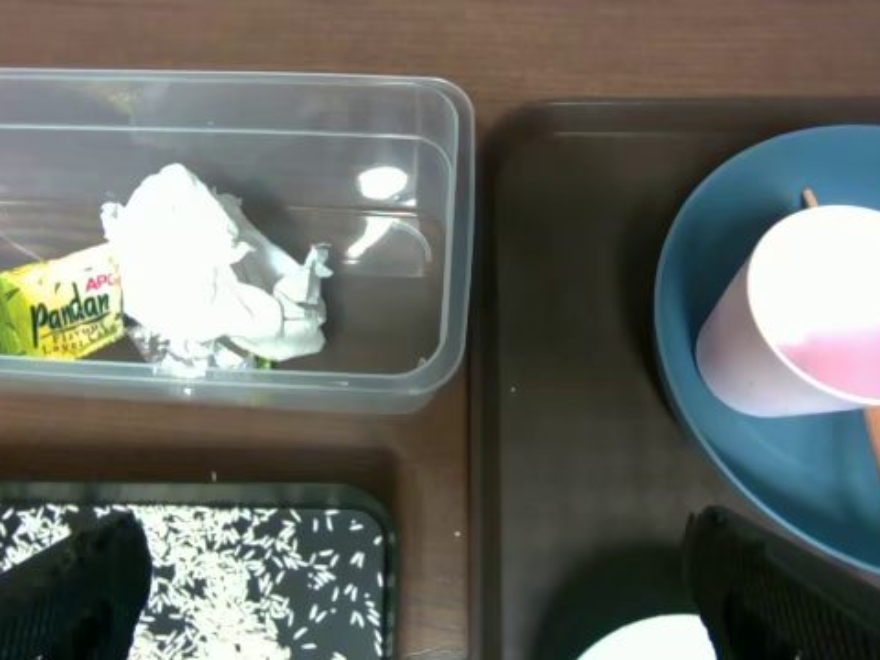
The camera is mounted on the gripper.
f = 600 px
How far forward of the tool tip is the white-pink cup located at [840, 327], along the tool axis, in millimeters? approximately 158mm
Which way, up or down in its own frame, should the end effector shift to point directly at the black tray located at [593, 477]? down
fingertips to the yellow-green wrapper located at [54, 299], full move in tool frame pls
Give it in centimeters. left 18.6cm, then down 4.9cm, then forward 21.3cm
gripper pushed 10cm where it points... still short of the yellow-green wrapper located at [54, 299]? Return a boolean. true
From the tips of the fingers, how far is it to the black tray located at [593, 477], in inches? approximately 8.2in
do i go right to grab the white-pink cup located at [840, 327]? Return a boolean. true
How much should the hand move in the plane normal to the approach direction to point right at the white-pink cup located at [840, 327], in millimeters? right 185mm, then down 38mm
